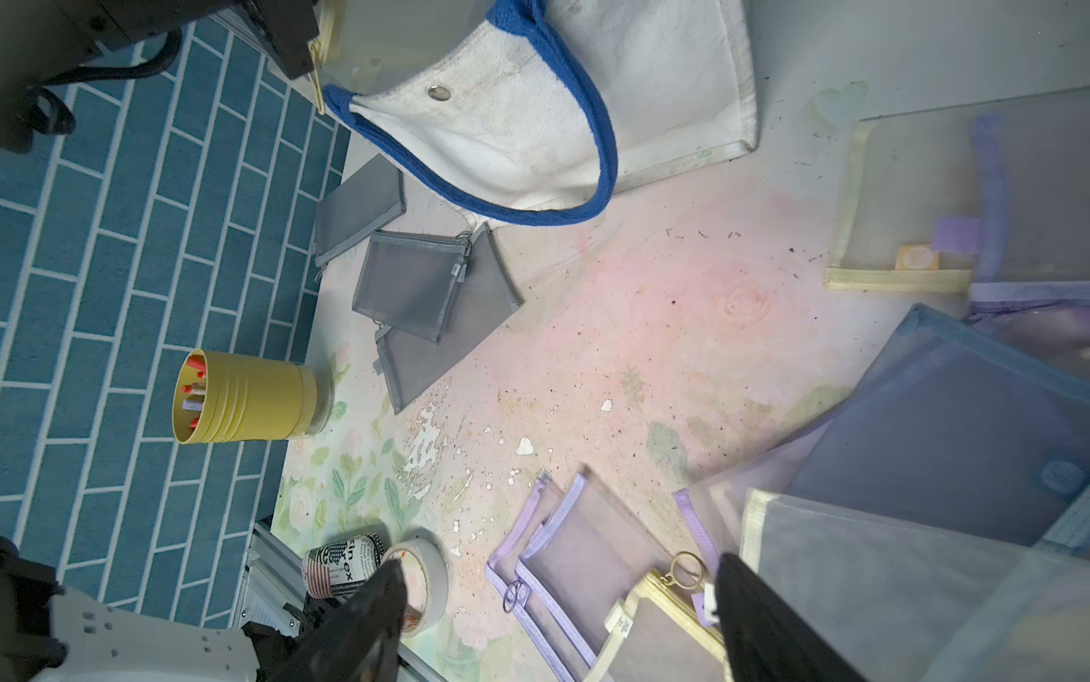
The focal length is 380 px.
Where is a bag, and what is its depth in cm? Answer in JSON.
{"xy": [645, 69], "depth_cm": 24.1}
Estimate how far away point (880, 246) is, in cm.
26.9
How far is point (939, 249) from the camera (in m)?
0.249
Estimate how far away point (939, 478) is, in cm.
21.9
